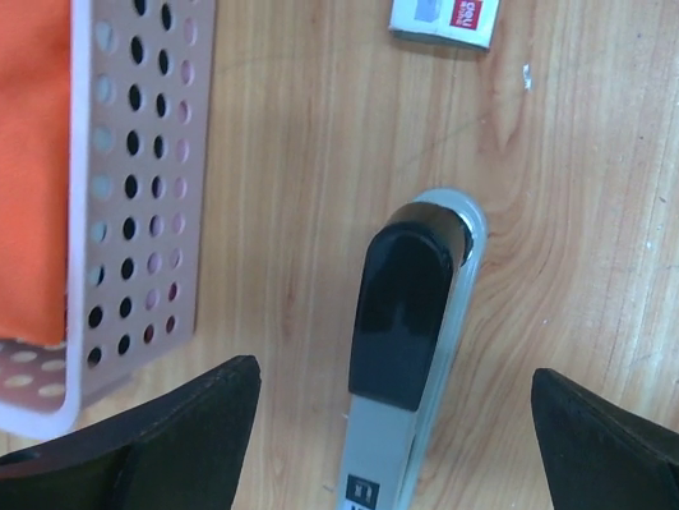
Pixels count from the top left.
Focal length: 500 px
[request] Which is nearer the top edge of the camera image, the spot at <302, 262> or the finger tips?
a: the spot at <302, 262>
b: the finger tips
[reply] a
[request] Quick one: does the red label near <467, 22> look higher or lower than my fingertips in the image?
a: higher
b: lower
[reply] a
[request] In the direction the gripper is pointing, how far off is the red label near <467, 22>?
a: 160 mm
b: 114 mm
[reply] b
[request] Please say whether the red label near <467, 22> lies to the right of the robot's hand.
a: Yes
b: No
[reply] a
